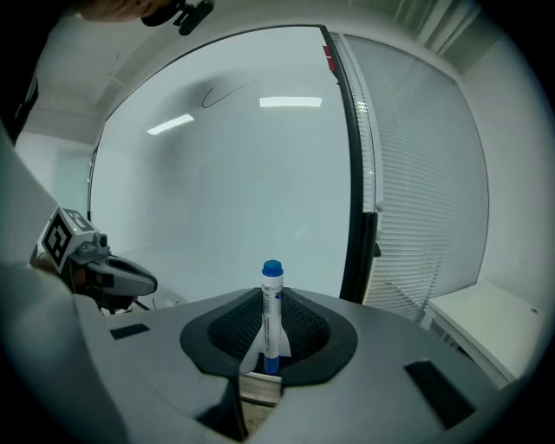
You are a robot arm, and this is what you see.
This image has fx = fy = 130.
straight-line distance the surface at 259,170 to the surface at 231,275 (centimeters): 18.0
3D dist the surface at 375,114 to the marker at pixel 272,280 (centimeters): 71.1
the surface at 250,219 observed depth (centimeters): 19.9
